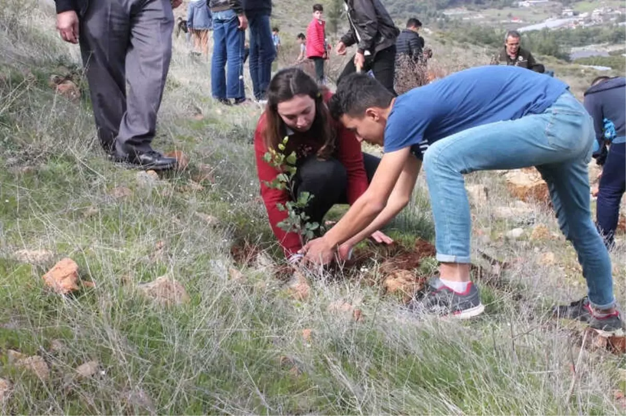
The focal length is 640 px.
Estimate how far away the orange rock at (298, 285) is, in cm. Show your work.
Edges: (299, 271), (299, 300)
True size ≈ 11.8 cm
Apparent size = 300 - 271 = 29 px
Depth = focal length * true size / apparent size = 640 * 11.8 / 29 = 260.4 cm
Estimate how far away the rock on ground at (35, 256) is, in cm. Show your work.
Edges: (12, 255), (53, 256)
True size ≈ 14.3 cm
Apparent size = sqrt((53 - 12)^2 + (256 - 255)^2) = 41 px
Depth = focal length * true size / apparent size = 640 * 14.3 / 41 = 223.2 cm
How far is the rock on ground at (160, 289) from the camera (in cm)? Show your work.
Edges: (139, 289), (185, 289)
True size ≈ 15.6 cm
Apparent size = 185 - 139 = 46 px
Depth = focal length * true size / apparent size = 640 * 15.6 / 46 = 217.0 cm
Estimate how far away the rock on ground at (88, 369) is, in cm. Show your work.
Edges: (77, 374), (98, 363)
True size ≈ 6.5 cm
Apparent size = sqrt((98 - 77)^2 + (374 - 363)^2) = 24 px
Depth = focal length * true size / apparent size = 640 * 6.5 / 24 = 173.3 cm
